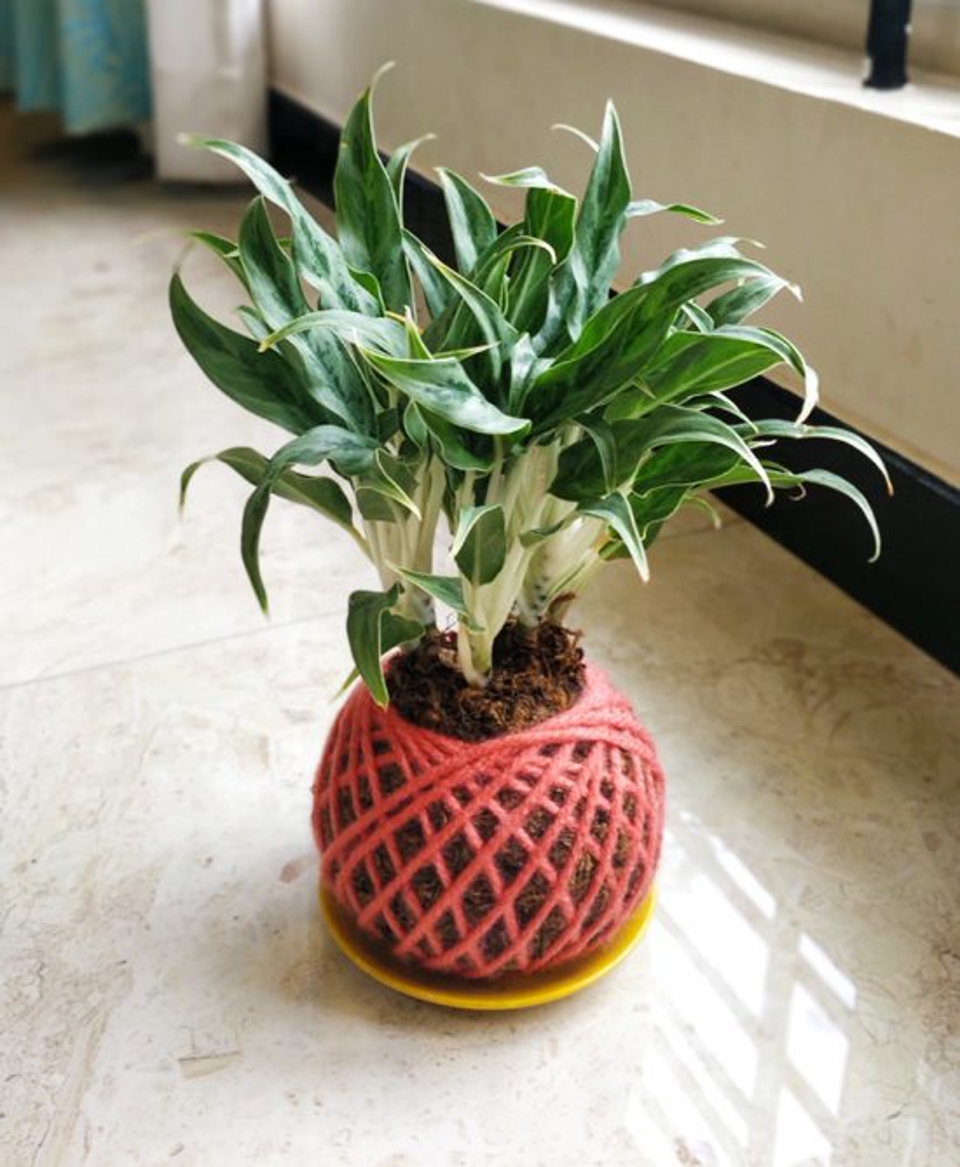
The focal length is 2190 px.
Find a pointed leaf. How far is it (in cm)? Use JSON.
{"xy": [292, 306], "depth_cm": 72.7}
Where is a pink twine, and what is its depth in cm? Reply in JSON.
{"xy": [491, 834], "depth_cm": 73.2}
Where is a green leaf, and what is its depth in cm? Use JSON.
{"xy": [590, 245], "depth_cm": 71.8}
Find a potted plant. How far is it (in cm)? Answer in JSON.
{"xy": [491, 536], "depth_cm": 70.8}
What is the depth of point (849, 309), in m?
0.98
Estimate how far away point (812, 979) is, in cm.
80.1
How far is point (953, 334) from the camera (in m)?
0.92
